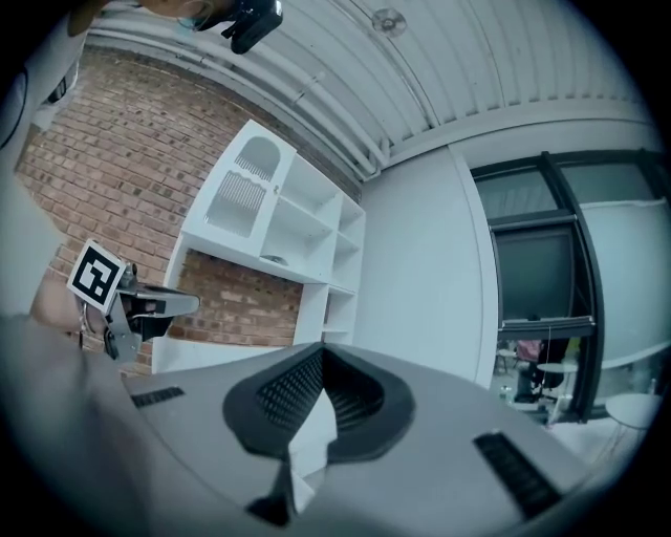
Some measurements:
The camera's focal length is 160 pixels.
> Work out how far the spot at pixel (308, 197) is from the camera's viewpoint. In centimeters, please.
106.5cm.
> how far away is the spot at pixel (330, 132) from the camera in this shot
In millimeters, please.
1057mm.
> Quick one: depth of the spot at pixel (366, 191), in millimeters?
1658mm.
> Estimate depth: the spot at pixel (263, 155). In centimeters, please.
68.1cm.
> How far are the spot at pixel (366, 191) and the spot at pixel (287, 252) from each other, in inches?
48.6in.
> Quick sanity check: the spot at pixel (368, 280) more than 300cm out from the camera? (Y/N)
N.
